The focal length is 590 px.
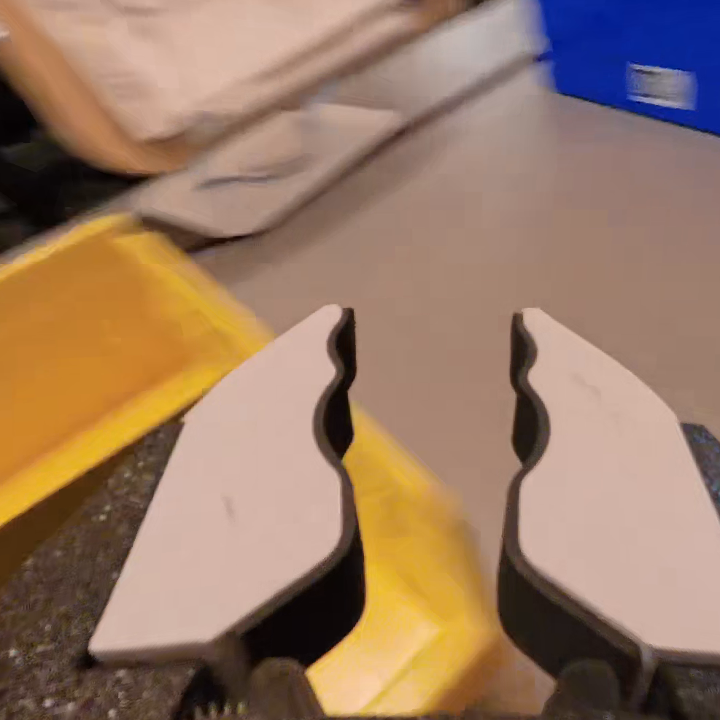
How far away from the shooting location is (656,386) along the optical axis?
287 millimetres

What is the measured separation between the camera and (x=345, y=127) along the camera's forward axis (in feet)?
1.952

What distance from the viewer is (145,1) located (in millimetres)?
399

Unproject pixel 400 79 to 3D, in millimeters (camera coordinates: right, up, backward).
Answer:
(55, 312, -657)

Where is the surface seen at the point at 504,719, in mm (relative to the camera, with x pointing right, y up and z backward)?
(13, -32, -50)

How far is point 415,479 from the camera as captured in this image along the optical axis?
0.579 ft

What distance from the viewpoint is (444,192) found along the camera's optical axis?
0.472 m

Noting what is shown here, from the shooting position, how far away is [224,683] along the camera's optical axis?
65 mm

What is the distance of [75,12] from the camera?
38.4 centimetres

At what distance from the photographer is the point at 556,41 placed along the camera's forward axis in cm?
50.3

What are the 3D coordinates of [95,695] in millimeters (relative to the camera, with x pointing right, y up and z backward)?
(-25, -33, -61)

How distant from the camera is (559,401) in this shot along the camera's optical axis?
0.093 m
